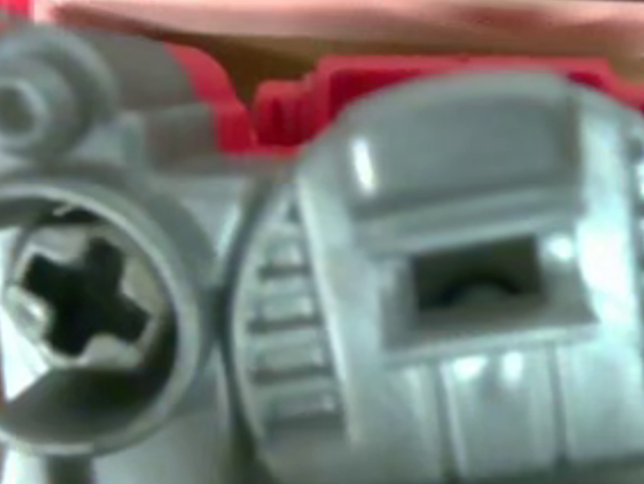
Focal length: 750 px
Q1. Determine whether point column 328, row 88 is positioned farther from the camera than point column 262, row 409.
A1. Yes

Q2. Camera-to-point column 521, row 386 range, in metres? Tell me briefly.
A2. Looks like 0.062 m.

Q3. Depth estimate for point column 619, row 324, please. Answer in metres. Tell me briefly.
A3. Close to 0.060 m.

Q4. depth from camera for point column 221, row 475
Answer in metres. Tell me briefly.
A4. About 0.068 m.

